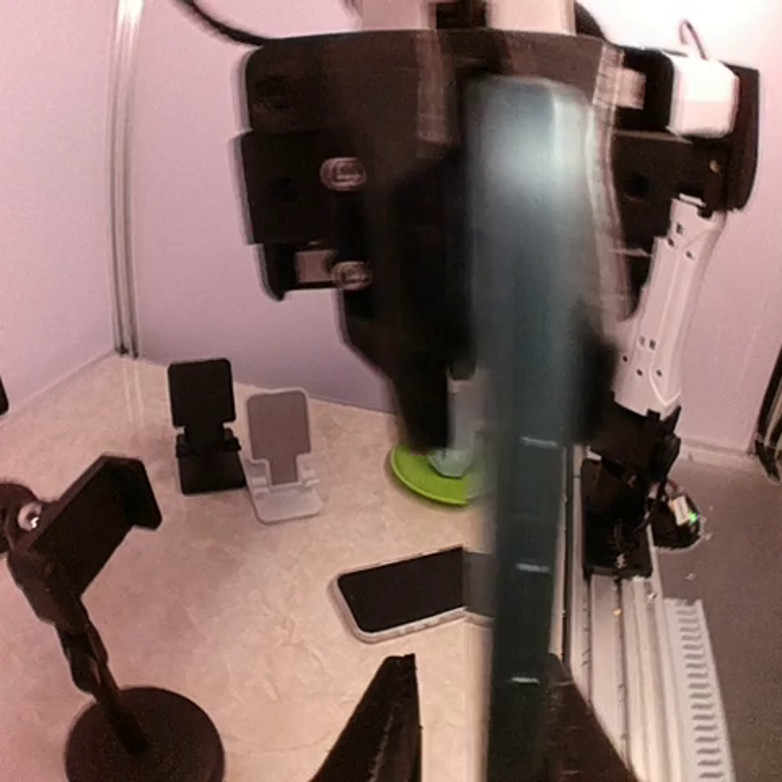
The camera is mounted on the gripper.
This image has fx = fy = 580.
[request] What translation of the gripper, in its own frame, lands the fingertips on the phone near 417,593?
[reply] 0.039 m left, 0.271 m down, 0.282 m forward
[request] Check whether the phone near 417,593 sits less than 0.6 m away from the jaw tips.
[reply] Yes
